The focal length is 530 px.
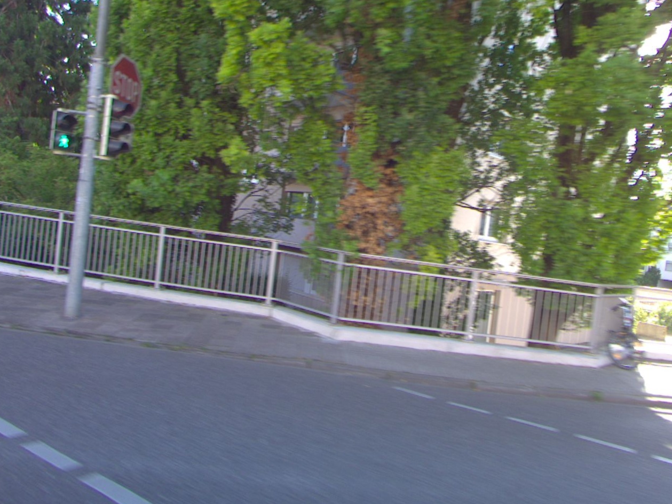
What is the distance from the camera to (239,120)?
38.4 feet

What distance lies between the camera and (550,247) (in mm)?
8729

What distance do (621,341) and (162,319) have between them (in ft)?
24.6

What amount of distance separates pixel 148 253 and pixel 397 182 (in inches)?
204

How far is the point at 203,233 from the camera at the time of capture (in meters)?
9.77

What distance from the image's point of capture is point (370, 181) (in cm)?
847

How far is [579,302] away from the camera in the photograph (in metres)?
8.33

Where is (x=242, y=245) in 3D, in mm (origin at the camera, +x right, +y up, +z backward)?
(-1875, 127, -10943)

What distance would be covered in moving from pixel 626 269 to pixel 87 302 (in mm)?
9468

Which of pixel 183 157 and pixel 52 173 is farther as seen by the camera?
pixel 52 173

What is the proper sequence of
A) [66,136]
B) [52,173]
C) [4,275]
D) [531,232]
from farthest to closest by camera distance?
[52,173] → [4,275] → [531,232] → [66,136]

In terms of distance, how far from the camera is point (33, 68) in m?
24.2

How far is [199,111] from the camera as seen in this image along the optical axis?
434 inches

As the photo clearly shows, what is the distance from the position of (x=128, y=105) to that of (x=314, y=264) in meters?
3.72

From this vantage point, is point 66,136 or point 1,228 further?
point 1,228

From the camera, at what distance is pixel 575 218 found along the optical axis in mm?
8312

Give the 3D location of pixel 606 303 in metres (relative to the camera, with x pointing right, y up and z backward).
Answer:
(4.70, -0.86, -8.74)

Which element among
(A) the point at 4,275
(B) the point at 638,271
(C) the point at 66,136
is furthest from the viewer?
(A) the point at 4,275

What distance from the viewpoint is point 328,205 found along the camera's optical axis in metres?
8.83

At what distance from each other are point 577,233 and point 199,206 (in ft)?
23.0

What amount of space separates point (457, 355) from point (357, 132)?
3.73 m

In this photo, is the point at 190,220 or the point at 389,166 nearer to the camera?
the point at 389,166

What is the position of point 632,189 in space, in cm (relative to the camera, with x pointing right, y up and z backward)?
(577, 117, -972)
